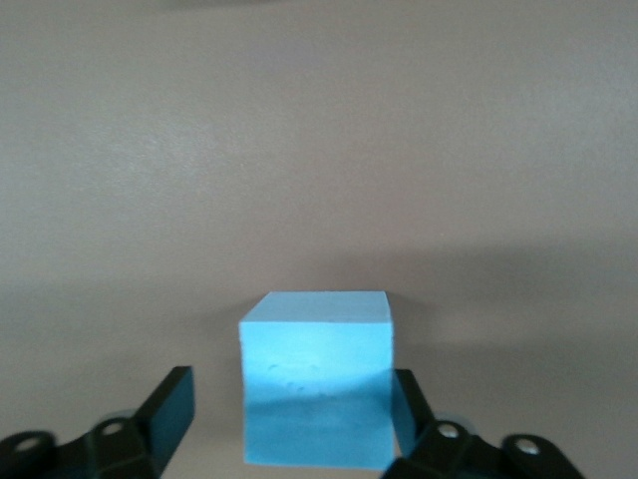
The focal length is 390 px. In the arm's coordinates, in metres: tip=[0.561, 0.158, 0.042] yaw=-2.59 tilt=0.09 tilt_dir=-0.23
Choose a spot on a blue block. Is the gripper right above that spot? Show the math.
Blue block: at (315, 348)
Where the gripper would land: (296, 381)
Error right in the picture ≈ 0.009 m
Error up in the picture ≈ 0.019 m
Picture right, in the arm's axes = (cos(yaw), sin(yaw)) = (cos(-2.59), sin(-2.59)) = (-0.852, -0.524)
Picture up, in the arm's axes = (-sin(yaw), cos(yaw)) = (0.524, -0.852)
Move = error right × picture right + error up × picture up = 0.009 × (-0.852, -0.524) + 0.019 × (0.524, -0.852) = (0.002, -0.021) m
Target = tip + move = (0.561, 0.158) + (0.002, -0.021) = (0.563, 0.137) m
Length of the move = √(0.002² + (-0.021)²) = 0.021 m
Lined up (within 0.02 m)? 0.021 ≥ 0.02, so no
